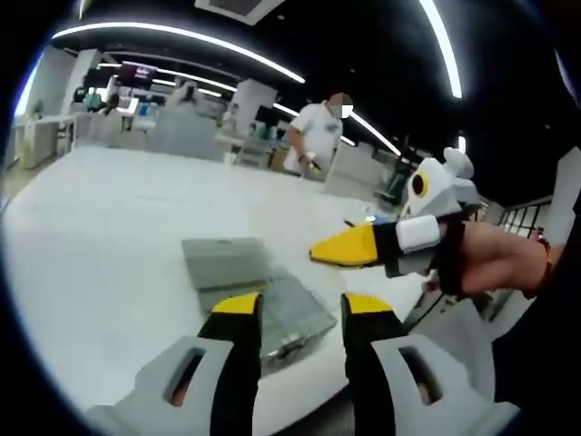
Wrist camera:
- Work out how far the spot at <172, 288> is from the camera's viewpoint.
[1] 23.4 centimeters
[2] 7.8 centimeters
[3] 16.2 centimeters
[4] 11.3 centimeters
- [1] 23.4 centimeters
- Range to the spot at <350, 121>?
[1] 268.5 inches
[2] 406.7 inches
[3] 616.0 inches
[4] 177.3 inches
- [4] 177.3 inches
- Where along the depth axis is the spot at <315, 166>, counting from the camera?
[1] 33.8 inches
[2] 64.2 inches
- [2] 64.2 inches
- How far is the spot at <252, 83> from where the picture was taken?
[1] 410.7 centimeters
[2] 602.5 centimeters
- [1] 410.7 centimeters
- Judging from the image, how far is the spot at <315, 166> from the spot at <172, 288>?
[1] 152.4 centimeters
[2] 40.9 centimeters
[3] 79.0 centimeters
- [1] 152.4 centimeters
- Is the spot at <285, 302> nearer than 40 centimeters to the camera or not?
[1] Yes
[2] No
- [1] Yes
